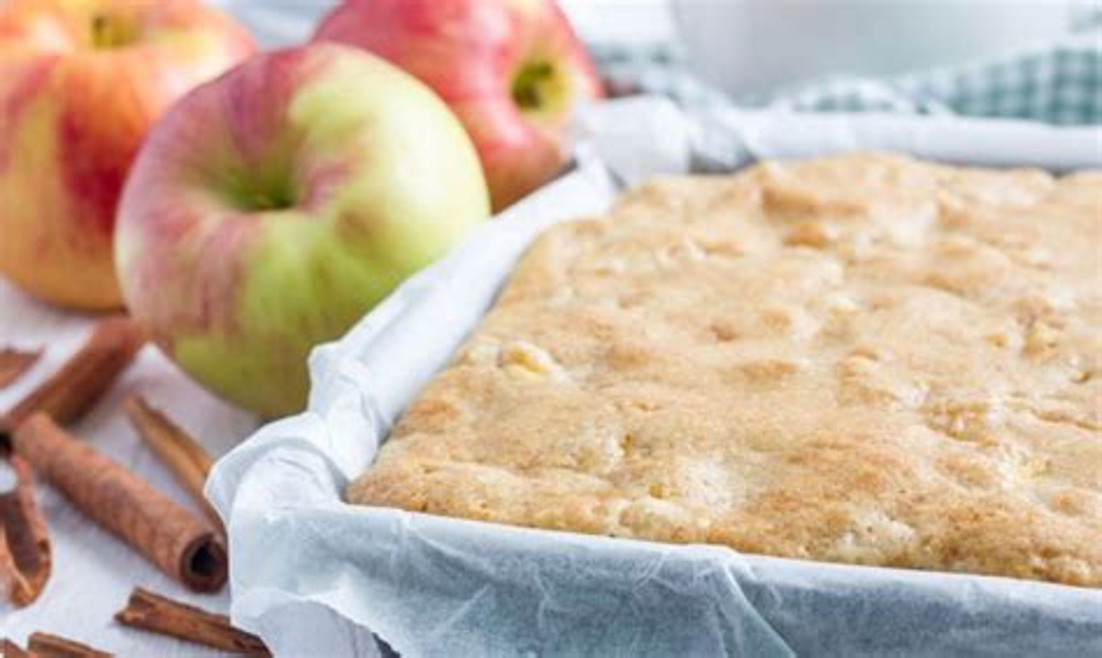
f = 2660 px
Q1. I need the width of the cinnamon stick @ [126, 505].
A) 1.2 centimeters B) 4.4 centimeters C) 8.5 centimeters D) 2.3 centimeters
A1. A)

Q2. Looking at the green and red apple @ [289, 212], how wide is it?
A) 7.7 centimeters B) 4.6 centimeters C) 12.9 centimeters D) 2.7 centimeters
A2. A)

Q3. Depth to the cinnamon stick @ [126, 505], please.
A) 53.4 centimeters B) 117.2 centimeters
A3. A)

